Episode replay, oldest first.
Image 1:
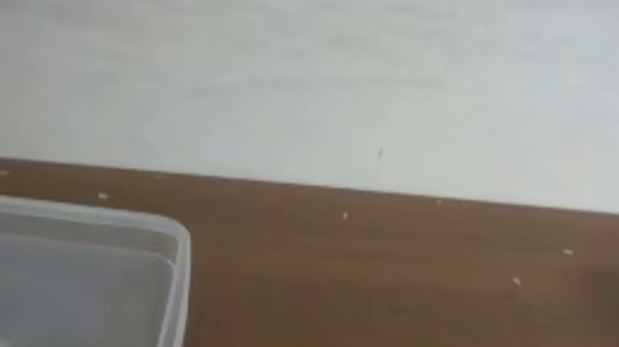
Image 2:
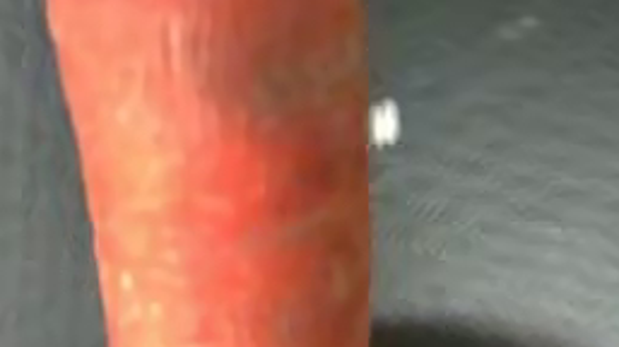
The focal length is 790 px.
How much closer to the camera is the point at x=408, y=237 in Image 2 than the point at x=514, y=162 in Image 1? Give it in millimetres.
521 millimetres.
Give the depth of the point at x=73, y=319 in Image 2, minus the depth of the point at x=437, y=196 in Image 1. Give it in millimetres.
-518 millimetres.
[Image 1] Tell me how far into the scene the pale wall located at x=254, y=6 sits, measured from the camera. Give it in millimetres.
~585 millimetres.
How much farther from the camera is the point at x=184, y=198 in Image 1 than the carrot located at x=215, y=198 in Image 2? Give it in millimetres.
524 millimetres.
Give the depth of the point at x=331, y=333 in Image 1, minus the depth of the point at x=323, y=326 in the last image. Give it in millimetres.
381 millimetres.
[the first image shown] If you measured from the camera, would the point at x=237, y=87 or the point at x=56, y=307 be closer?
The point at x=56, y=307.
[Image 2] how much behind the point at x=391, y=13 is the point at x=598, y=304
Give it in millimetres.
~22 millimetres.
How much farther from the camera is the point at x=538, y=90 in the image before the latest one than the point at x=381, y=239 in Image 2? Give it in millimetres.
499 millimetres.
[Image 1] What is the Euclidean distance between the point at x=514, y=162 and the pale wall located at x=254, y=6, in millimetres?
~242 millimetres.
